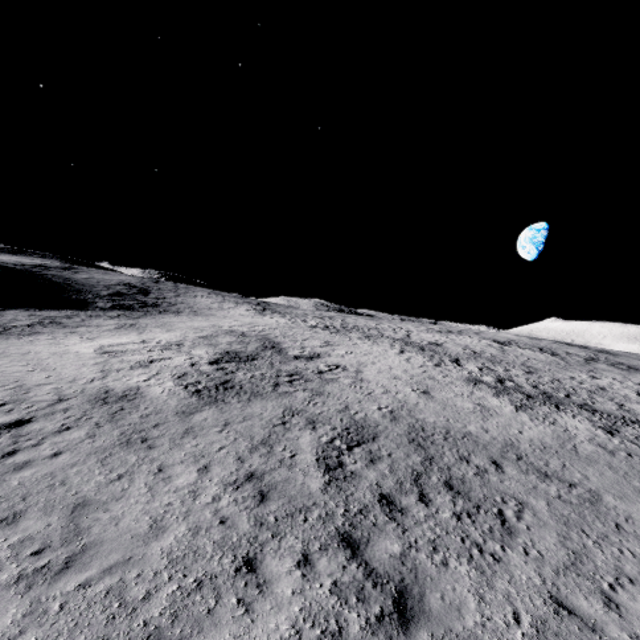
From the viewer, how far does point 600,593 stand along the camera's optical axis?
839cm

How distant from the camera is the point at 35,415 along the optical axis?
1326 centimetres

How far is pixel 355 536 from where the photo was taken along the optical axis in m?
9.26

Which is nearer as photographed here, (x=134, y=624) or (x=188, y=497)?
(x=134, y=624)

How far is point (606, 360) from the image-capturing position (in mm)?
49747

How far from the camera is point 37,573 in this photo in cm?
725

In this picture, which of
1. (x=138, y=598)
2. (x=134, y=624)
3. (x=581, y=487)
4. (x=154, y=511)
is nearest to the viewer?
(x=134, y=624)

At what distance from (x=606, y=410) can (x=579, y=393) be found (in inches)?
151

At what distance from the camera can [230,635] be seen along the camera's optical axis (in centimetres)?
657

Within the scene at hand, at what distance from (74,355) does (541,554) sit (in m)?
21.9

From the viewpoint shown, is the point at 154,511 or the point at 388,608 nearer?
the point at 388,608

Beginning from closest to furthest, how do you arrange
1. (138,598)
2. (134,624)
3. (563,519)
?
(134,624) < (138,598) < (563,519)

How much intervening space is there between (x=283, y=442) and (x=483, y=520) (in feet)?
20.0

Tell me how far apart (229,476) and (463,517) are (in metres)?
5.92

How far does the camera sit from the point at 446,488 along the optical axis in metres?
11.8

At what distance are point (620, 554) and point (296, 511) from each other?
7361mm

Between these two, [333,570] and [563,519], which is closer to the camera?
[333,570]

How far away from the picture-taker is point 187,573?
7.67 metres

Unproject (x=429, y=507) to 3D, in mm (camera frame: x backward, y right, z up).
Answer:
(-10764, 2741, -4706)

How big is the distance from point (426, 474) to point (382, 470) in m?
1.30

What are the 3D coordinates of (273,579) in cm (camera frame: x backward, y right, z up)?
(-777, -84, -468)

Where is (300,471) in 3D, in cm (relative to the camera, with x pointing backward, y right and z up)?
(-1180, -53, -418)

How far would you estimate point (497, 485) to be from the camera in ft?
40.4
